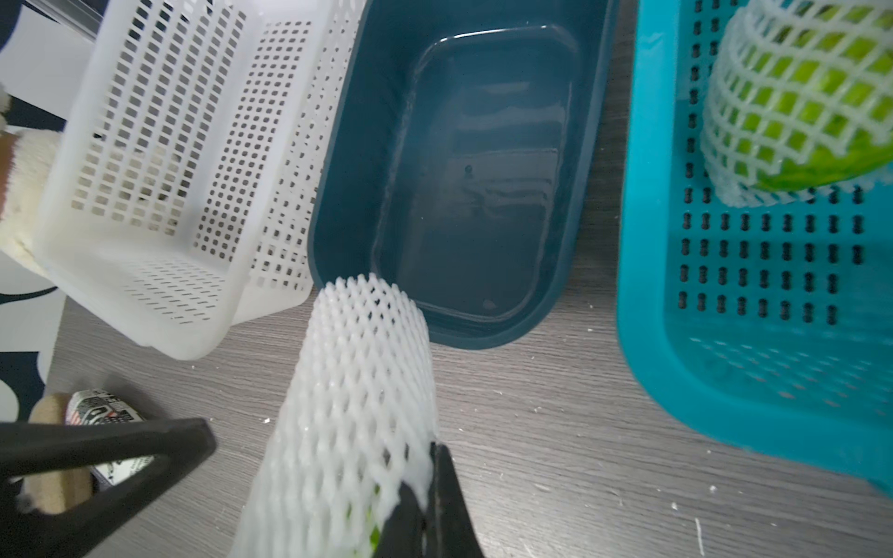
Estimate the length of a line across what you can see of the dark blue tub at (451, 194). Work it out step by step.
True span ≈ 15.8 cm
Opposite edges: (333, 133), (586, 183)
Apparent span = sqrt((586 - 333)^2 + (183 - 133)^2) = 258 px
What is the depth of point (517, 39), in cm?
24.7
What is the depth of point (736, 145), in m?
0.149
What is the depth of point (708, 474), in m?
0.171
